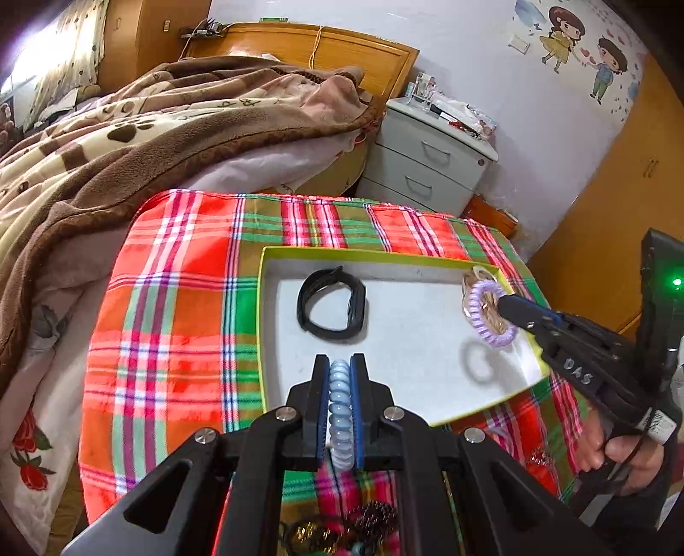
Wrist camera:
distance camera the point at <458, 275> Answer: Close to 27.8 cm.
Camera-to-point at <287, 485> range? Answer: Approximately 13.0 cm.
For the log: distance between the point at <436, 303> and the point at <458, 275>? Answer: 5.3 cm or so.
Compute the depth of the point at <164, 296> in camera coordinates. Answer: 17.9 cm.
